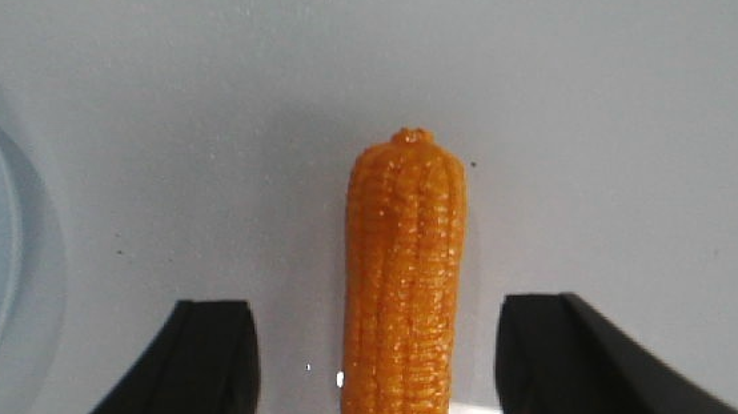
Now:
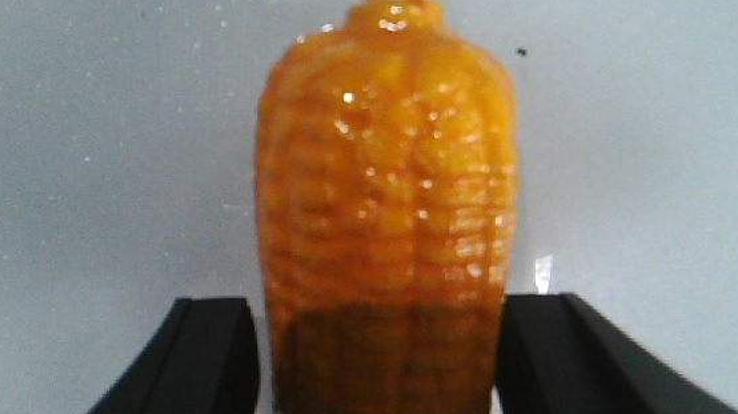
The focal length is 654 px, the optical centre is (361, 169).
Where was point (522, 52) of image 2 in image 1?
[473, 164]
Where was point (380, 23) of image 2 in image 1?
[406, 138]
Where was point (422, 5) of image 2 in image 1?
[423, 133]
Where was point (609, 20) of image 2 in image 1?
[514, 151]
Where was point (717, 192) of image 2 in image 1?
[576, 240]
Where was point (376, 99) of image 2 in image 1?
[403, 164]
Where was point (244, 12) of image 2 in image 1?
[339, 140]
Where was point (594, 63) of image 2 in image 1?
[508, 171]
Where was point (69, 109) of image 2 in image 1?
[249, 183]
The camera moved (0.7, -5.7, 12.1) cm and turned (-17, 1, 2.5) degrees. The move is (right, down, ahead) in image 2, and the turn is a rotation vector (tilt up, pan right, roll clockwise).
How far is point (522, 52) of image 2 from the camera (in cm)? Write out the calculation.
Same point in image 1: (473, 164)
Lens distortion: small
Without the rotation = (473, 164) rotated by (17, -1, -2.5) degrees = (462, -41)
Shift in y = -41 - 52 = -93 px
Pixels from centre = -41 - 169 = -210 px
Depth = (focal length · move down - pixels from centre · move ahead) / shift = (654 · (-5.7) - (-210) · 12.1) / (-93) = (-3727.8 - (-2541)) / (-93) = -1186.8 / (-93) = 12.8 cm
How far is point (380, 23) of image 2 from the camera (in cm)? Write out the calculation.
Same point in image 1: (406, 138)
Lens distortion: small
Without the rotation = (406, 138) rotated by (17, -1, -2.5) degrees = (391, -67)
Shift in y = -67 - 23 = -90 px
Pixels from centre = -67 - 169 = -236 px
Depth = (focal length · move down - pixels from centre · move ahead) / shift = (654 · (-5.7) - (-236) · 12.1) / (-90) = (-3727.8 - (-2855.6)) / (-90) = -872.2 / (-90) = 9.7 cm
